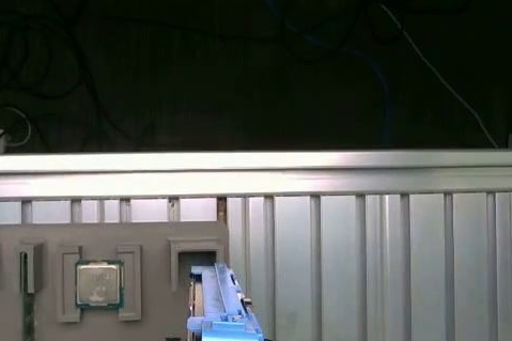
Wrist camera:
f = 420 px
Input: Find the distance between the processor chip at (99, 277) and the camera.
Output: 325 mm
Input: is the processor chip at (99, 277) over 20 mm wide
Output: yes
